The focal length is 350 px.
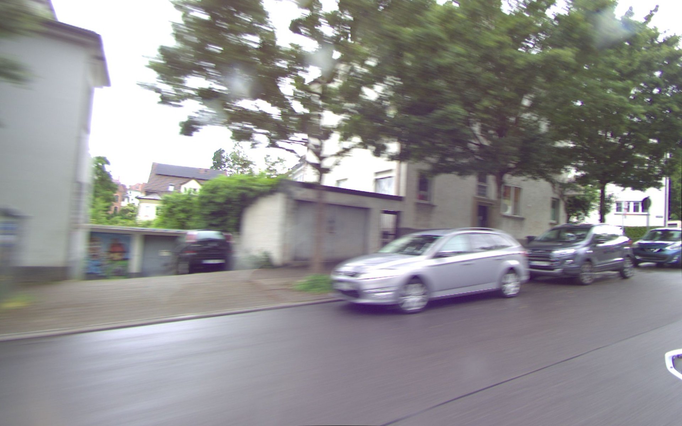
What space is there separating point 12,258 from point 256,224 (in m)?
7.17

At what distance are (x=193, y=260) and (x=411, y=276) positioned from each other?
322 inches

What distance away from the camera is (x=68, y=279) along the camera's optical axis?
8454 mm

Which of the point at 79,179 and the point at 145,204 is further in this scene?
the point at 145,204

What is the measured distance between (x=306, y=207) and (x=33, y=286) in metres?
7.52

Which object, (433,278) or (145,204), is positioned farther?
(145,204)

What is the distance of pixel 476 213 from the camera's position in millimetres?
17278

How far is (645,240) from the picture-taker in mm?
13970

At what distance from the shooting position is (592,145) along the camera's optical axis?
49.6 ft

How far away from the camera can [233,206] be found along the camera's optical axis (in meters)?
14.1

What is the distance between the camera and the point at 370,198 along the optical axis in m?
13.6

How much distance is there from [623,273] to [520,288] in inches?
196

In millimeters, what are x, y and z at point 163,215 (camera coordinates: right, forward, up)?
(-12529, 24383, -3)

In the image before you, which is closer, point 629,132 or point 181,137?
point 181,137

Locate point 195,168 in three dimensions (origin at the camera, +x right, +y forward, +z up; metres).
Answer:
(-22.09, 52.30, 6.73)

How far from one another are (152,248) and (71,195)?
9025mm

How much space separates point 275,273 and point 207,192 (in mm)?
6622

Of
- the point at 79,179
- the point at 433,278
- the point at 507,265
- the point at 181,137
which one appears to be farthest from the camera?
the point at 79,179

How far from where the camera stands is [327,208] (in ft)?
42.4

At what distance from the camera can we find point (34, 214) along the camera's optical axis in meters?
8.41

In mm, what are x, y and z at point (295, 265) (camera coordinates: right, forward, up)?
(-1595, 11506, -1576)

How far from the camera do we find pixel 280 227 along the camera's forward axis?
38.5 ft

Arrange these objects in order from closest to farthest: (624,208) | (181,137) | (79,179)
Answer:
1. (181,137)
2. (79,179)
3. (624,208)
